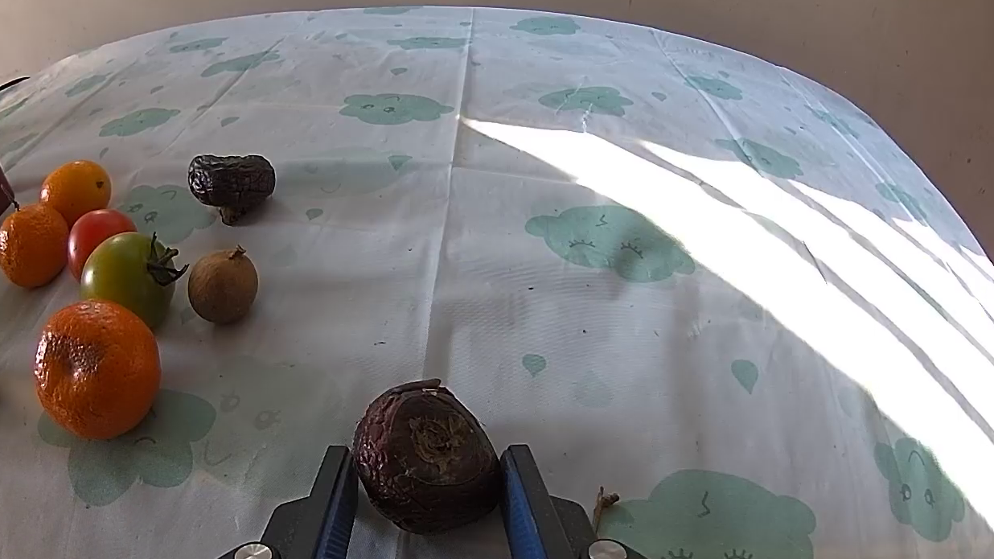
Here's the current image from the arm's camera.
1. Give your best guess for how wide the dark wrinkled fruit at <425, 458> is. (Unit: cm)
About 3.0 cm
2. Please tell me the depth of the dark wrinkled fruit at <425, 458> as seen from the camera. (Unit: cm)
About 10.7 cm
3. Camera-to-red tomato range? (Unit: cm)
About 16.3 cm
